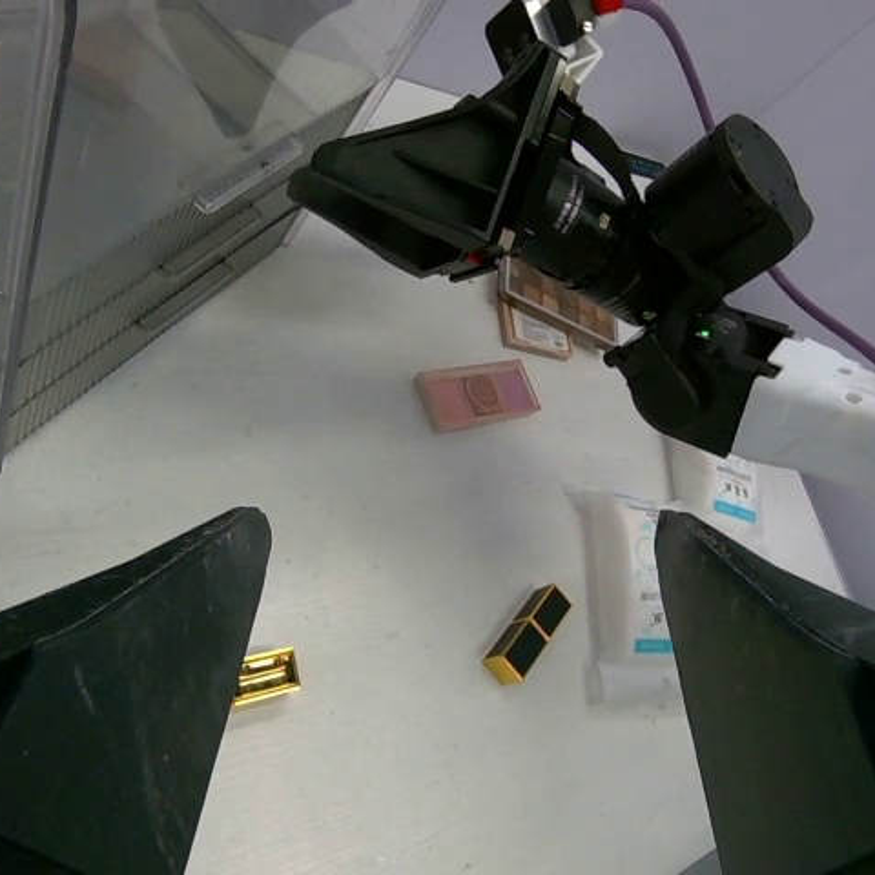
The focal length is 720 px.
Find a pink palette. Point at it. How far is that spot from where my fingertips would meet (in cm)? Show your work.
Where the fingertips would meet: pixel (458, 525), depth ≈ 14.9 cm
Pink palette: pixel (483, 392), depth ≈ 56.1 cm
Ahead = object depth - fingertip depth = 56.1 - 14.9 = 41.2 cm
Right of the fingertips ≈ 0.5 cm
Down from the fingertips ≈ -5.7 cm
Distance = sqrt(ahead^2 + right^2 + down^2) = sqrt(41.2^2 + 0.5^2 + (-5.7)^2) = 41.6 cm
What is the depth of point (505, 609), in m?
0.50
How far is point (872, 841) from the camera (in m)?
0.07
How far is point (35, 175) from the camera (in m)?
0.18
